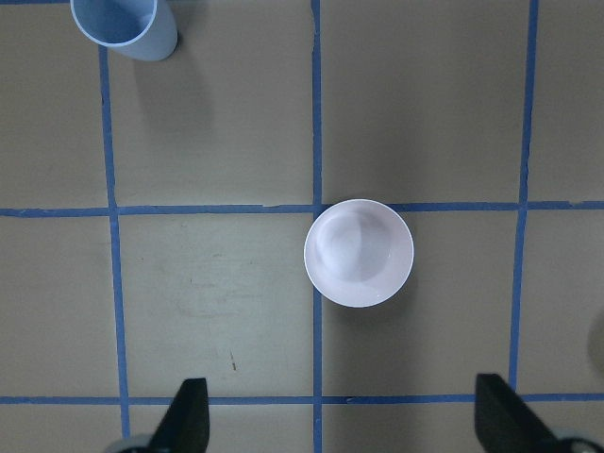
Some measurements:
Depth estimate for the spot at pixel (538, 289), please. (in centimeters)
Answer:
The spot at pixel (538, 289) sits about 52.2 cm away.
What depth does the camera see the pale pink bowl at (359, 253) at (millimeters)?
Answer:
The depth is 516 mm.
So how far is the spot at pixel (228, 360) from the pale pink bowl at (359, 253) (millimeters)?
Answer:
206 mm
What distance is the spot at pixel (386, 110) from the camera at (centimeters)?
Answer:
Approximately 49.8 cm.
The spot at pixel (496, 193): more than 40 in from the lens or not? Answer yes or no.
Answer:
no
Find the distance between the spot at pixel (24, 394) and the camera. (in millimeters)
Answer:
I'd estimate 541 mm.
